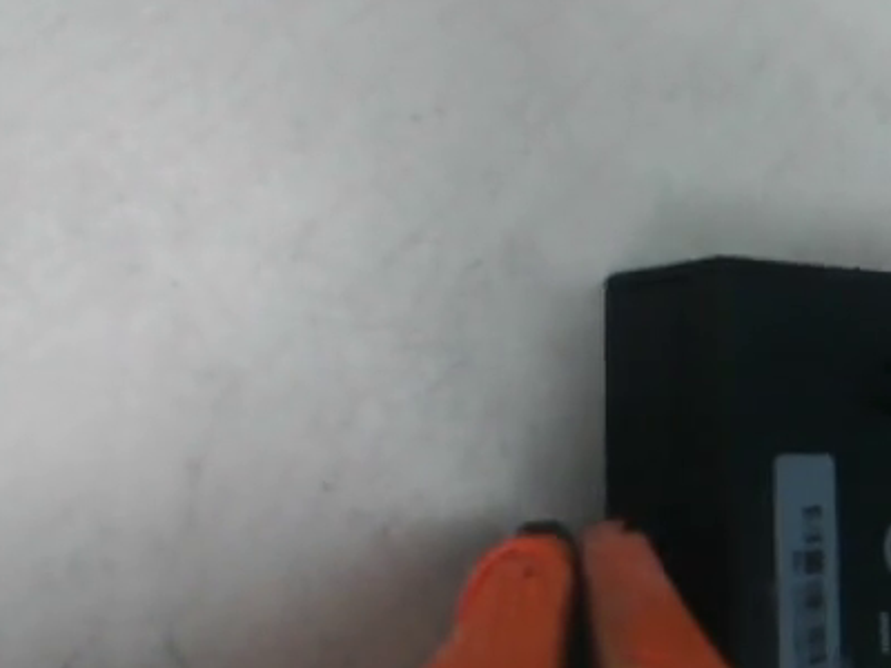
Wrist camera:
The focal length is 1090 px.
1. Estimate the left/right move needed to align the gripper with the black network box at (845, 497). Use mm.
Maybe 26 mm to the right.
